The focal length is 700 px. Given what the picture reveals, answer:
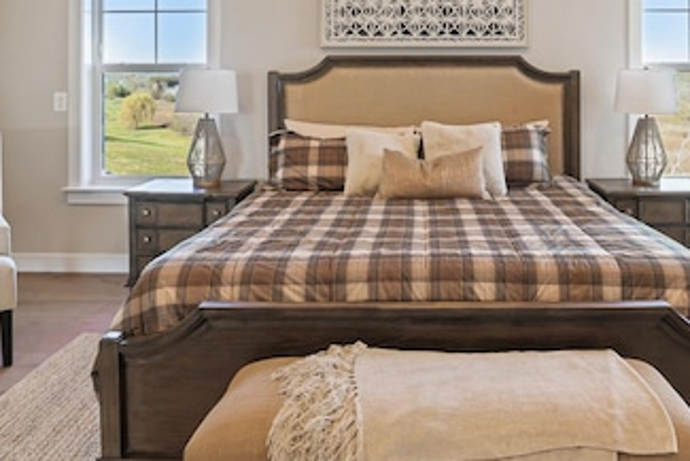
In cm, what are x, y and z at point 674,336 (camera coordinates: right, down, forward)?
(92, 30, 192)

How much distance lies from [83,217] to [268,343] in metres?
3.05

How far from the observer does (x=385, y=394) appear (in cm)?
170

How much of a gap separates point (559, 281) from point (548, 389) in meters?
0.49

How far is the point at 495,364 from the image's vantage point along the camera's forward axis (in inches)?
71.5

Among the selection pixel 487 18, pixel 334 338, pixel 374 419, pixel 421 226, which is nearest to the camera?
pixel 374 419

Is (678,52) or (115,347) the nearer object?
(115,347)

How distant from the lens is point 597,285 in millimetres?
2056

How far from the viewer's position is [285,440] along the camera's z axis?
5.37 ft

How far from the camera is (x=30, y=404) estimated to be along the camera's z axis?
2.92m

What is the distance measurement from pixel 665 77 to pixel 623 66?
0.47m

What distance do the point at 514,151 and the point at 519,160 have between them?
0.18ft

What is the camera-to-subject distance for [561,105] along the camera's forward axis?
4137mm

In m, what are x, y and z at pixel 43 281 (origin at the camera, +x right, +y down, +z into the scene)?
(-1.81, 0.29, 4.60)

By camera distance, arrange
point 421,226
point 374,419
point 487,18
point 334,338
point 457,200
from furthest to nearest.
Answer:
point 487,18 > point 457,200 > point 421,226 > point 334,338 > point 374,419

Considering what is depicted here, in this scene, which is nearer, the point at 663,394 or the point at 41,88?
the point at 663,394

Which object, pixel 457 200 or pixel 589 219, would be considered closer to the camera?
pixel 589 219

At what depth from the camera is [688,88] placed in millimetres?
4250

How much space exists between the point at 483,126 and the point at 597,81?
103 cm

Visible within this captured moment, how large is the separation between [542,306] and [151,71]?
3409 mm

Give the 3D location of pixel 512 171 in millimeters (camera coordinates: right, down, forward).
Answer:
(912, -321, 3726)

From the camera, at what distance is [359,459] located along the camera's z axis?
1604 millimetres

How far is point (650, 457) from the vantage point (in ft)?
5.09
